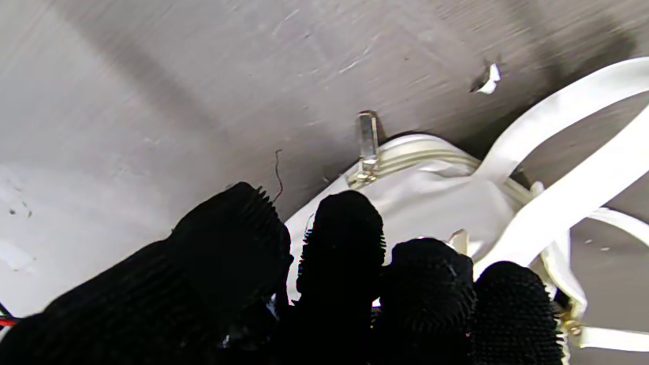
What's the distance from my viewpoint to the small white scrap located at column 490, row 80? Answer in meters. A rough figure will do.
0.23 meters
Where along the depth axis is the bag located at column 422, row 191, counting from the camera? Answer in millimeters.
246 millimeters
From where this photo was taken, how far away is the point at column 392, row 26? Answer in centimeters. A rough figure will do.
22 centimeters
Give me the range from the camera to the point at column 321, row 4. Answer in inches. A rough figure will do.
8 inches
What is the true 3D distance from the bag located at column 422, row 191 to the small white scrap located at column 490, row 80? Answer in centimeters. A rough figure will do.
6 centimeters
